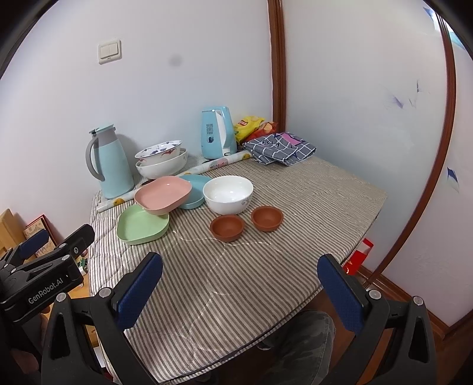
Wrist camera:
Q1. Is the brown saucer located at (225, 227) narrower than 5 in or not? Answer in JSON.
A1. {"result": true}

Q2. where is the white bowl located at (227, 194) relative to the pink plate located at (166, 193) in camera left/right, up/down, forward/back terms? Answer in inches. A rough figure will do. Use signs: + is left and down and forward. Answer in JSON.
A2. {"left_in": -7, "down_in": 0, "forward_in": 1}

